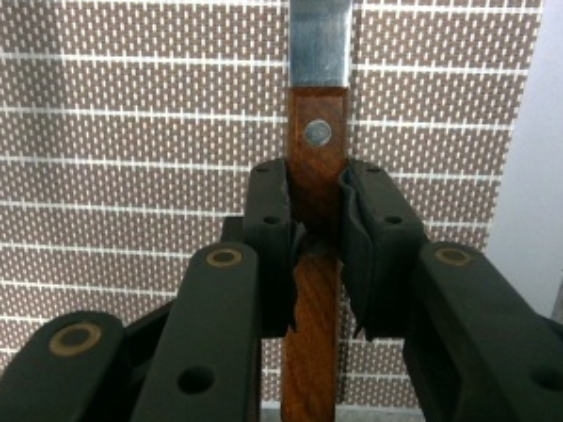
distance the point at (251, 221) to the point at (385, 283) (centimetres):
2.8
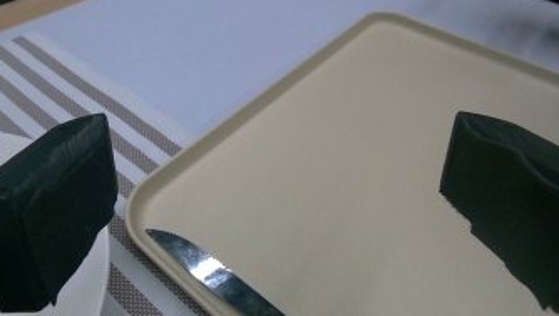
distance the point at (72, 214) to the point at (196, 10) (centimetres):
39.8
